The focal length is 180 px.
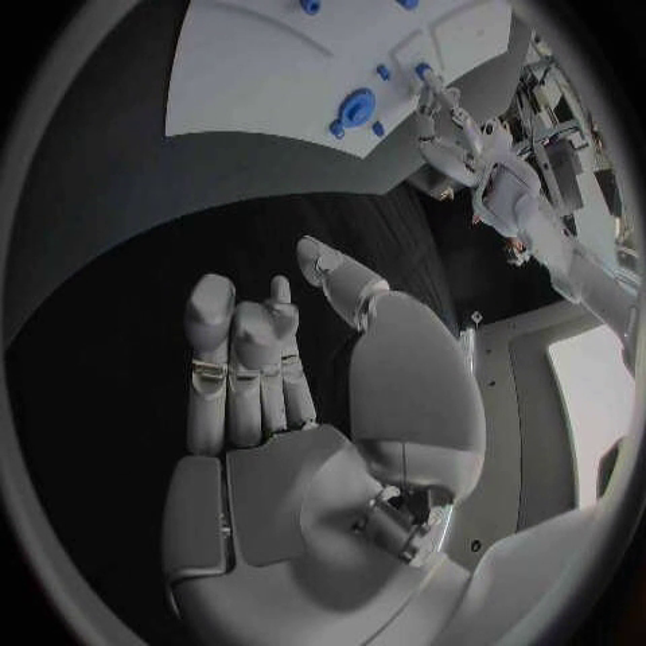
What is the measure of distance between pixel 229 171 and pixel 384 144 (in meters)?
0.360

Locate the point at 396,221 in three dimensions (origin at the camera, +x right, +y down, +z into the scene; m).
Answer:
(0.868, -0.887, 1.778)

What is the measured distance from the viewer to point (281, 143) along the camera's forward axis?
21.4 cm

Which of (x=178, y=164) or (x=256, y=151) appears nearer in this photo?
(x=178, y=164)

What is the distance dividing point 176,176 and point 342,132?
0.775 feet

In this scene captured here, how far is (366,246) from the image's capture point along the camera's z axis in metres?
1.345

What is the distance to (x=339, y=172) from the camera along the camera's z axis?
39.0 centimetres

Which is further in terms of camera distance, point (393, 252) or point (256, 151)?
point (393, 252)

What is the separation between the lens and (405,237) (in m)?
1.892

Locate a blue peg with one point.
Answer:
(423,70)

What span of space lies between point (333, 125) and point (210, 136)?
176 millimetres

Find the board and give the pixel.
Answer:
(242, 81)

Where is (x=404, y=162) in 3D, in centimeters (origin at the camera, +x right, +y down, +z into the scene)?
(29.6, -43.7, 48.7)

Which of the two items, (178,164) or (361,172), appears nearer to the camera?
(178,164)

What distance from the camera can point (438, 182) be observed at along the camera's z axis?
1.166 metres

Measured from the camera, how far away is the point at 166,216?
0.614 feet

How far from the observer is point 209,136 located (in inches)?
5.43

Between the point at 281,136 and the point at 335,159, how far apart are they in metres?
0.167

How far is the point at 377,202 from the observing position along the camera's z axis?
5.098ft
